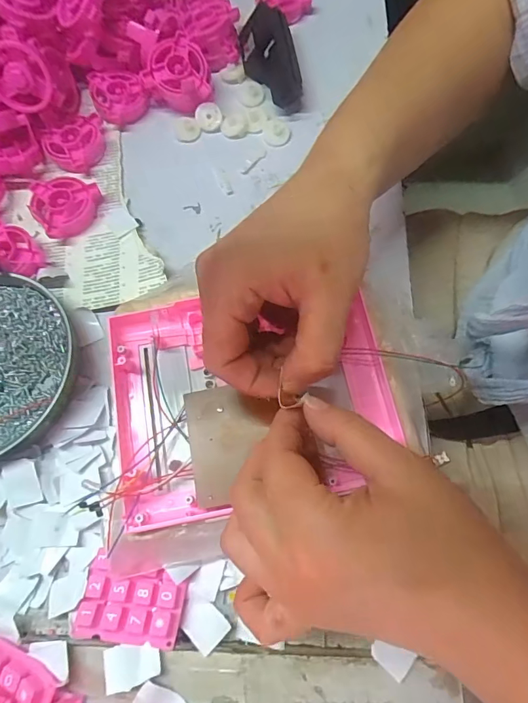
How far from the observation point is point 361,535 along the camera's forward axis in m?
0.15

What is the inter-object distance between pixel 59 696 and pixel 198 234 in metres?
0.31

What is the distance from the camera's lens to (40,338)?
311 millimetres

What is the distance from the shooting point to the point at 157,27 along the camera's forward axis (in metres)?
0.36

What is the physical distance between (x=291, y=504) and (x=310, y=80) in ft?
1.35

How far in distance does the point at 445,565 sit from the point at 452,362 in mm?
144

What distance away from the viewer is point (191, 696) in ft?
0.77

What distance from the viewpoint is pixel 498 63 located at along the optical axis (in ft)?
0.91

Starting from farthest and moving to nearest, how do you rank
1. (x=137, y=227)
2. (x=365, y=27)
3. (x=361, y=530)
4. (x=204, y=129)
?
1. (x=365, y=27)
2. (x=204, y=129)
3. (x=137, y=227)
4. (x=361, y=530)

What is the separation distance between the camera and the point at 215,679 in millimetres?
237

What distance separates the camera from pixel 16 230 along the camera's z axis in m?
0.34

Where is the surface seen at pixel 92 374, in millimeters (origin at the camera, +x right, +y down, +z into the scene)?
(-123, 16, 311)

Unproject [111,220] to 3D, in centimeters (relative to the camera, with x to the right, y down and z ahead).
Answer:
(-12.2, -10.5, 34.8)

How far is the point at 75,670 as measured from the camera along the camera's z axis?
240mm

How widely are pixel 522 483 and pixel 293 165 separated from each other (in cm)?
31.0

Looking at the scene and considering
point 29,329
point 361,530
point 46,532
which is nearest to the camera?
point 361,530

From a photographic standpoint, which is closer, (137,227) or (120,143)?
(137,227)

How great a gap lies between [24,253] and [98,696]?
0.962ft

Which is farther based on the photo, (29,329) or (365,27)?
(365,27)

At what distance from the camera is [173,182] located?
363 mm

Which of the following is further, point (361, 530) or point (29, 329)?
point (29, 329)

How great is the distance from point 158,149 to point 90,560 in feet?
1.07

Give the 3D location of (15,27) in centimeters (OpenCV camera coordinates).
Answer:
(-20.4, -26.6, 35.6)
